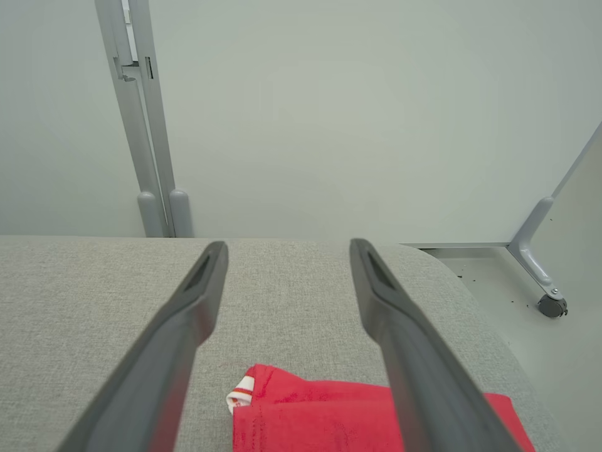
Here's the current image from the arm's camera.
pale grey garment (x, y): no pale grey garment in view
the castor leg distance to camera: 907 mm
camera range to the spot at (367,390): 234 mm
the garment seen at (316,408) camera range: 203 mm
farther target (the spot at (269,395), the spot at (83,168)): the spot at (83,168)
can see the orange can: nope
